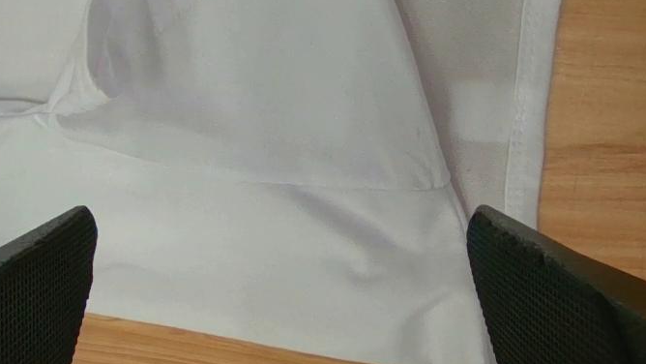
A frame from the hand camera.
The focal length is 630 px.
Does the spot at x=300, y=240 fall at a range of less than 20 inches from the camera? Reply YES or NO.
YES

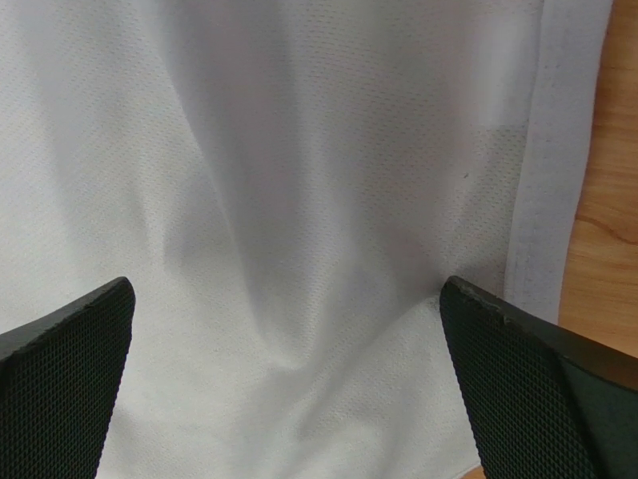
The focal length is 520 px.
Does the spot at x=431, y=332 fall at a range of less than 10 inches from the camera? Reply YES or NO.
YES

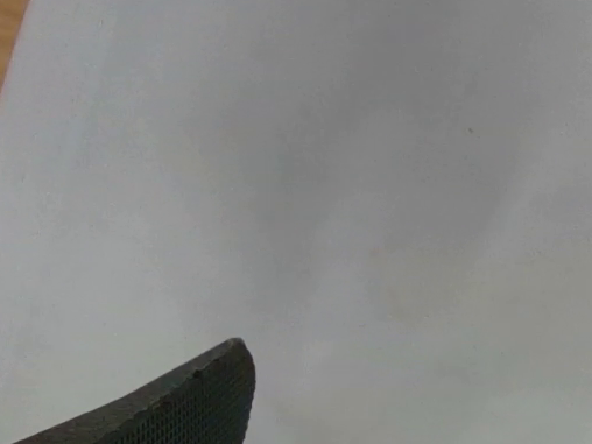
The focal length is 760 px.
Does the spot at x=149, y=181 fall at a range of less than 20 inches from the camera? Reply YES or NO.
YES

